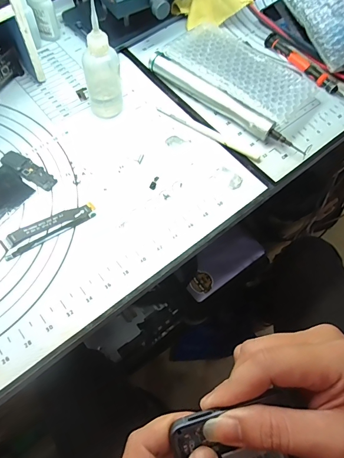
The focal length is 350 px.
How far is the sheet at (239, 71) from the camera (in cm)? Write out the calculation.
Edges: (184, 33), (308, 111)
True size across the line of sight ≈ 17.7 cm
Size in the image = sqrt((308 - 184)^2 + (111 - 33)^2) = 146 px
Depth = focal length * true size / size in the image = 350 * 17.7 / 146 = 42.4 cm
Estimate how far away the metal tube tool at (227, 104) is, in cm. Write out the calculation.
Edges: (149, 59), (305, 154)
True size across the line of sight ≈ 21.1 cm
Size in the image = sqrt((305 - 149)^2 + (154 - 59)^2) = 183 px
Depth = focal length * true size / size in the image = 350 * 21.1 / 183 = 40.4 cm
